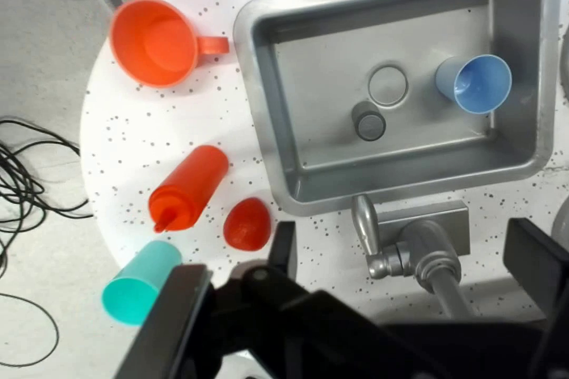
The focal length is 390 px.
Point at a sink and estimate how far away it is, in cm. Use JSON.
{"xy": [319, 69], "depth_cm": 34.5}
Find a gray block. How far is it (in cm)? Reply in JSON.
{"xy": [369, 122], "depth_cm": 36.1}
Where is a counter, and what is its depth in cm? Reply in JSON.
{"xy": [205, 120], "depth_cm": 32.7}
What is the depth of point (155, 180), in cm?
34.5
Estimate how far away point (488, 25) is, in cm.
33.1
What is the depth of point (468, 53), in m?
0.34
